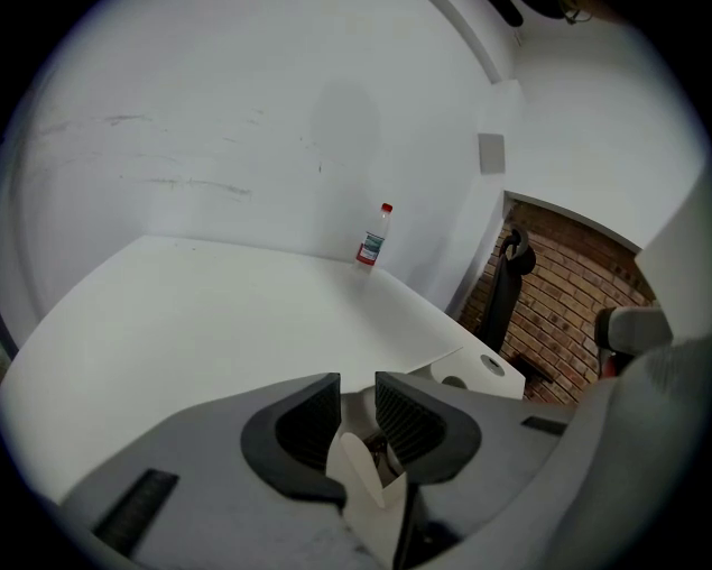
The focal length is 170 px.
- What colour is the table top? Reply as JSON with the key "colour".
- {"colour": "white"}
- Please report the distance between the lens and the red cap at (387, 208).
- around 49.2 cm
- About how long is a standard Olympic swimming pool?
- A standard Olympic swimming pool is 50 metres long.
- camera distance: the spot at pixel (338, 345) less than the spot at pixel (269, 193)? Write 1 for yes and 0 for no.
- 1
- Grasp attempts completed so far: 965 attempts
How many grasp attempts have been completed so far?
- 965 attempts
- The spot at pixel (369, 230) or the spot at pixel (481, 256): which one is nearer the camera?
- the spot at pixel (369, 230)
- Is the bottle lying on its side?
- No, the bottle is standing upright.
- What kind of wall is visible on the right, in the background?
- A brick wall
